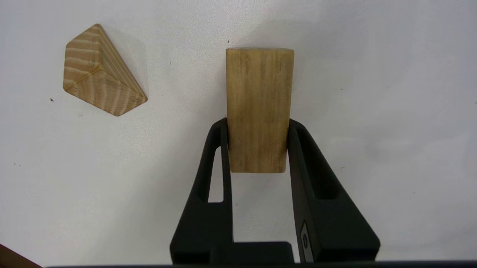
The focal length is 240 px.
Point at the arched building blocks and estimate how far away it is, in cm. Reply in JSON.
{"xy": [258, 110], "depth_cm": 11.2}
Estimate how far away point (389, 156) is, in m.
0.146
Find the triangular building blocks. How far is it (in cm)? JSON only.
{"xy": [101, 70], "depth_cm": 11.6}
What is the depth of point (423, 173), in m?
0.149
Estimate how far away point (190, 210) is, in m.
0.076
